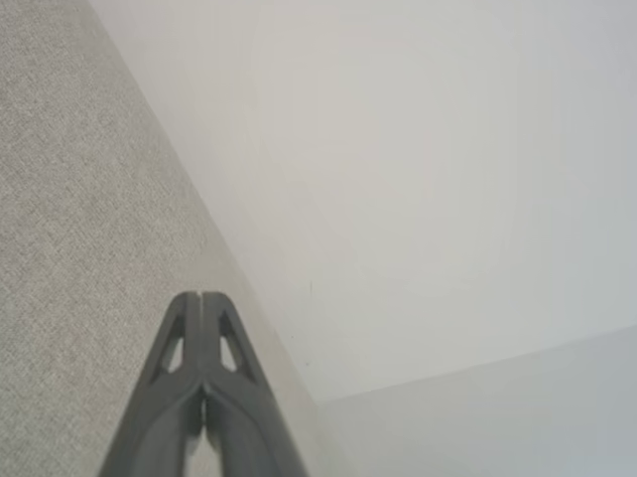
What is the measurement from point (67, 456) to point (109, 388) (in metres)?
0.041

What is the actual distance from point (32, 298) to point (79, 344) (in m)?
0.032

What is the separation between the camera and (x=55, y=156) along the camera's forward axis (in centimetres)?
24.2

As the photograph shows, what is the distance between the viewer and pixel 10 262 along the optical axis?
18.6 centimetres

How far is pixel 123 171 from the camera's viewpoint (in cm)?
31.0

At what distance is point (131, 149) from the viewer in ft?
1.102

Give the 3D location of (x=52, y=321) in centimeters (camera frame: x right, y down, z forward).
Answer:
(-11.6, 3.6, 19.8)

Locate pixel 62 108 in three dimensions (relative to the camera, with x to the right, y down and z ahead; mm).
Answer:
(-148, -78, 269)

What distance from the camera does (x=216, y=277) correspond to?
0.398m

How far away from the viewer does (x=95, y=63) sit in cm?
33.9

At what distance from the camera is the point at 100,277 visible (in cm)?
24.0

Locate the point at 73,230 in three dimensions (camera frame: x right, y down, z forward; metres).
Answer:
(-0.124, -0.004, 0.233)

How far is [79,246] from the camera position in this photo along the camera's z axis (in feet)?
0.763

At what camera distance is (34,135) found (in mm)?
231
